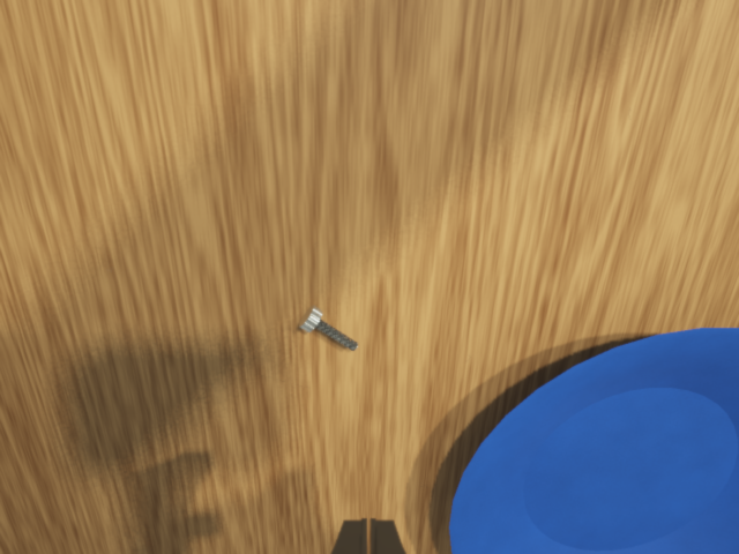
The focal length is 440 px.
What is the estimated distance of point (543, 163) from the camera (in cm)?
15.2

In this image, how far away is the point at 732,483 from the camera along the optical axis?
211mm

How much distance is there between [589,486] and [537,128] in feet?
0.543

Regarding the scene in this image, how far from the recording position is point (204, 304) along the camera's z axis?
0.165m

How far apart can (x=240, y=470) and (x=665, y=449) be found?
0.191 m

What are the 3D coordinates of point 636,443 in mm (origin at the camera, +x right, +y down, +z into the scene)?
(120, 75, 199)

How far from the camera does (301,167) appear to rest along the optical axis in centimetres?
14.8

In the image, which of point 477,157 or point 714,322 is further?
point 714,322

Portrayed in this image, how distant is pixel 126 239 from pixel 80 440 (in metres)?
0.094

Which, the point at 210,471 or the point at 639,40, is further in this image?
the point at 210,471

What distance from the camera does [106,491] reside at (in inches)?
7.74

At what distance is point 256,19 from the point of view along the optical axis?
5.15 inches

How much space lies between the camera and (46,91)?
0.443 ft

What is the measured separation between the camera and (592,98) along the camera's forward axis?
5.71 inches

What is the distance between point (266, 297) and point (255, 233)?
0.025 meters

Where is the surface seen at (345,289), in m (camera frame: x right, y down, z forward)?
(-0.009, 0.005, 0.166)
